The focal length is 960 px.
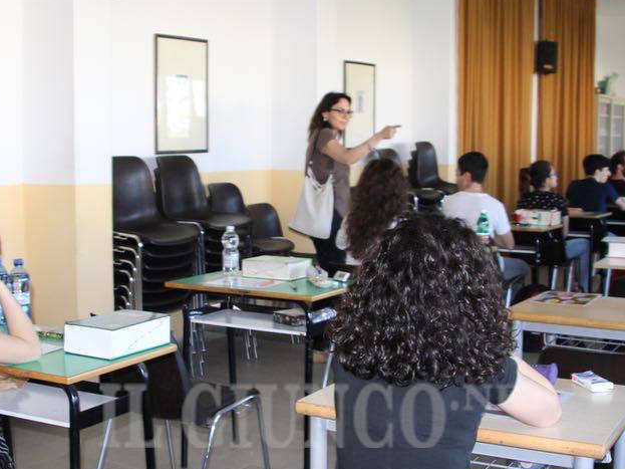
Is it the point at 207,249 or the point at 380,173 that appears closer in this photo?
the point at 380,173

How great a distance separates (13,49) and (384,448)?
4237 millimetres

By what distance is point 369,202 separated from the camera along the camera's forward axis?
4531mm

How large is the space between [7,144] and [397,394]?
4106 millimetres

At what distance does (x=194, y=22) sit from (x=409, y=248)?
5.24 metres

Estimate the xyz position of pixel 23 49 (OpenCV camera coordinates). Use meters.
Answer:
(-1.58, -1.01, 5.31)

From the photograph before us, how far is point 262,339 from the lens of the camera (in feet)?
20.4

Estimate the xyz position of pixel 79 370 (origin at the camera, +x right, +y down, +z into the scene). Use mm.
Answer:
(-627, 365, 2586)

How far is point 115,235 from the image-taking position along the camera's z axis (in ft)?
18.1

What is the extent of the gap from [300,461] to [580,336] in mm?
1282

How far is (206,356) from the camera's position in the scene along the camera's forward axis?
581 centimetres

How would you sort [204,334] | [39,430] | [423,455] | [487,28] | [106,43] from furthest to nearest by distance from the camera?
[487,28] > [204,334] > [106,43] > [39,430] > [423,455]

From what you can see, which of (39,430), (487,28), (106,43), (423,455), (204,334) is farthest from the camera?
(487,28)

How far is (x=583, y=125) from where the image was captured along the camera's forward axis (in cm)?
1272

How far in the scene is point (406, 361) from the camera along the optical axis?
65.7 inches

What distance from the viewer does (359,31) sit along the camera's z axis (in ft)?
27.0

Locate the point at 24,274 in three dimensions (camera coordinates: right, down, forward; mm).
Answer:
(-1178, 165, 3944)

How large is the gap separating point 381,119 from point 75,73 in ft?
13.3

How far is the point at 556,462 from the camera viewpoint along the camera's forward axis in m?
2.03

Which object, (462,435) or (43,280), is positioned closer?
(462,435)

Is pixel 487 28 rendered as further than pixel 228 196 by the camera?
Yes

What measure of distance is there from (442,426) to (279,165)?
5784 mm

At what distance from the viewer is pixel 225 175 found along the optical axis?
699 centimetres
